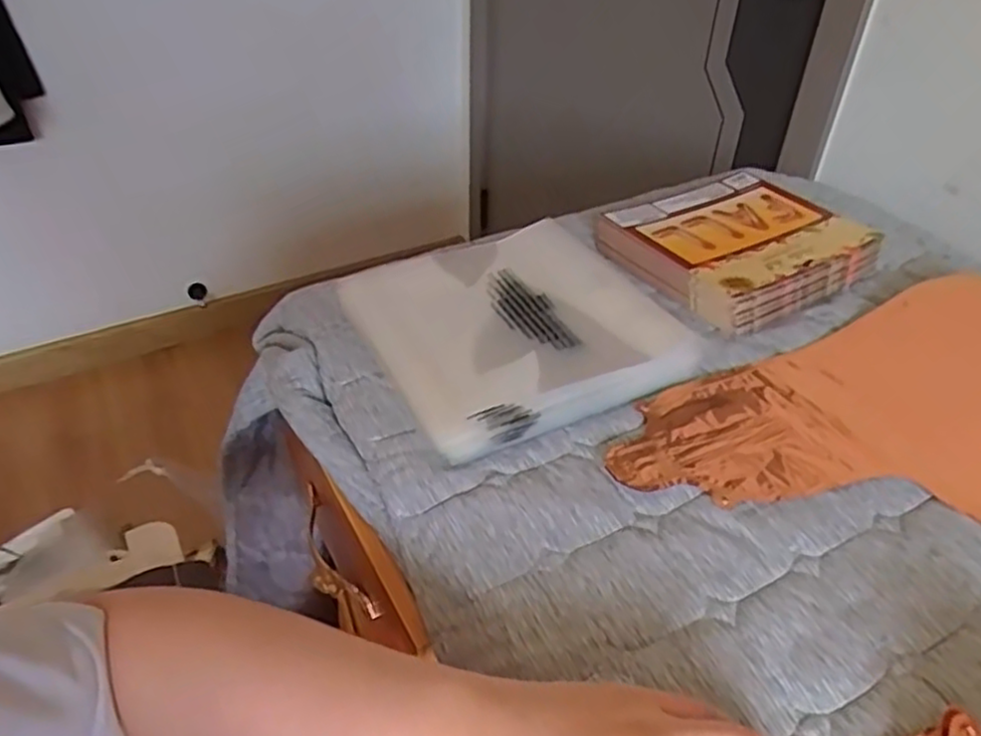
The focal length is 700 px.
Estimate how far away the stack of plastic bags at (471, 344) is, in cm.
54.8
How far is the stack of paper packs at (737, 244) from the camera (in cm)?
64.3
